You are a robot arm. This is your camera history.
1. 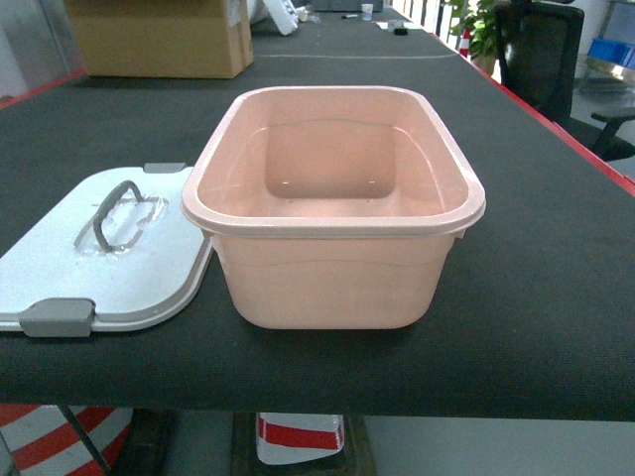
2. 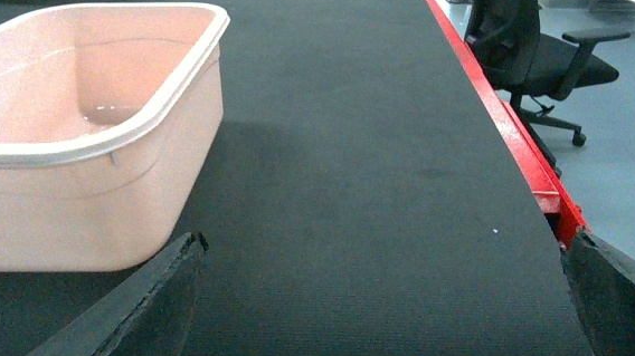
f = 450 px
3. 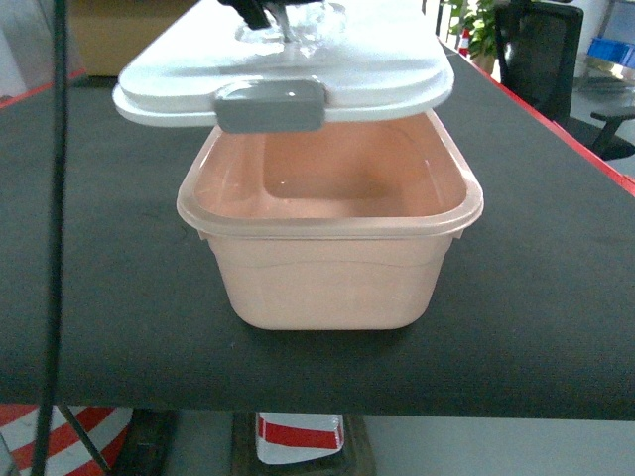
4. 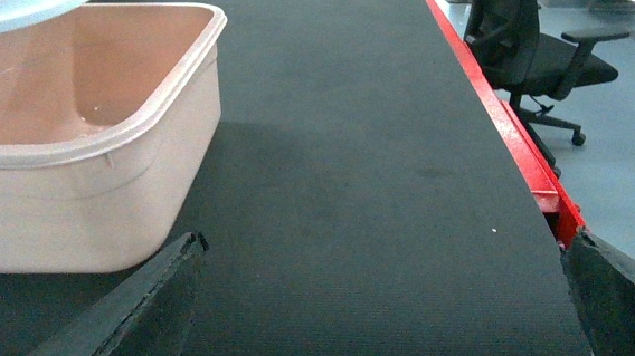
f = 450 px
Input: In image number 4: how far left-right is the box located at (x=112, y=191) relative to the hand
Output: Should be 0.169 meters to the left.
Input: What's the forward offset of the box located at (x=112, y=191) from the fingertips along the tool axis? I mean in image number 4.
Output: Roughly 0.170 meters.
